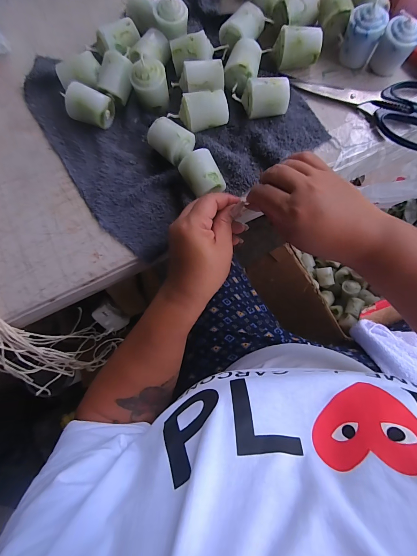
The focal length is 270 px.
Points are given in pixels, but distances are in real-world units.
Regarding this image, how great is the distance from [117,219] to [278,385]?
23.9cm

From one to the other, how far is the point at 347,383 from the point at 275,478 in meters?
0.099

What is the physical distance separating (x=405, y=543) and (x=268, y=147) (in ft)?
1.057

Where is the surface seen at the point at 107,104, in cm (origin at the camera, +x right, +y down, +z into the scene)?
(-11.3, -19.4, 30.3)

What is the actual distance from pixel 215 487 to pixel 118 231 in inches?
9.93

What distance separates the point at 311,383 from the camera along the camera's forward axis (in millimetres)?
227

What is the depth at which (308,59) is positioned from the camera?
12.08 inches

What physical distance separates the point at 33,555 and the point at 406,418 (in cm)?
23.8

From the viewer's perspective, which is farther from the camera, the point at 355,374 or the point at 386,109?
the point at 386,109

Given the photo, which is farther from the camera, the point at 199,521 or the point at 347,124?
the point at 347,124

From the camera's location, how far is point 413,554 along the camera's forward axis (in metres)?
0.131

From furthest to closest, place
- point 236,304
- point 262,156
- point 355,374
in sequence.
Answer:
point 236,304 → point 262,156 → point 355,374

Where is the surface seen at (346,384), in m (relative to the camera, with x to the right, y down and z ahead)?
(0.114, 0.088, 0.223)

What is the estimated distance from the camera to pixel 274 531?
147 mm

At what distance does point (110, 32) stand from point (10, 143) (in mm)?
176

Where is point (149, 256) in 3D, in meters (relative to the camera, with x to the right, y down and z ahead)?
(-0.067, -0.024, 0.307)

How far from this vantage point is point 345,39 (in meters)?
0.300

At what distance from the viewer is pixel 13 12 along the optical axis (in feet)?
1.182

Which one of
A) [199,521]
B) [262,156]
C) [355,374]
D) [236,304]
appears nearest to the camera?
[199,521]

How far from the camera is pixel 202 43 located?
299 mm

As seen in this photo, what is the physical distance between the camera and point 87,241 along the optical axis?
30.8cm

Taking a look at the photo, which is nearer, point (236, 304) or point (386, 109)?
point (386, 109)

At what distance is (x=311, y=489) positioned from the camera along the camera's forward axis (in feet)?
0.532
